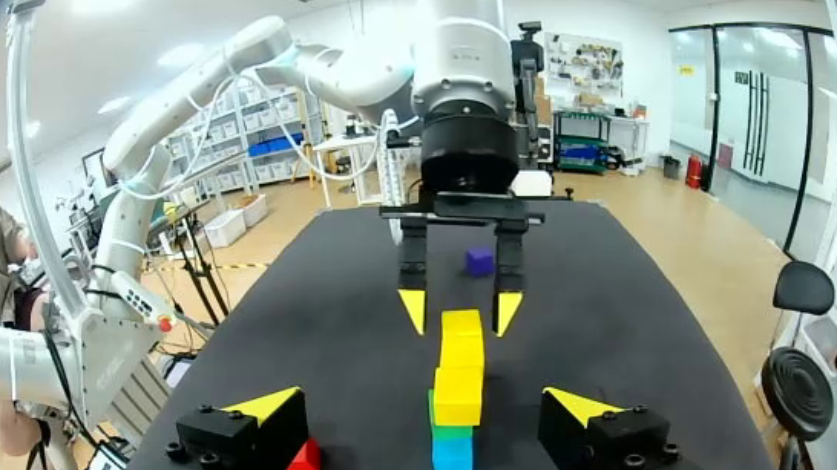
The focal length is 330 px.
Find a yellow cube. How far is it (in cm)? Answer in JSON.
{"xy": [457, 383], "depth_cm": 20.1}
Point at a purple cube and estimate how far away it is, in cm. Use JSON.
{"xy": [480, 264], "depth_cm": 45.7}
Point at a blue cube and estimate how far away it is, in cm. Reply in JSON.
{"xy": [449, 452], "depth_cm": 22.0}
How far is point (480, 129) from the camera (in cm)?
18.8
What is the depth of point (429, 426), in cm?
26.7
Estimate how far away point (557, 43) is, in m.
3.203
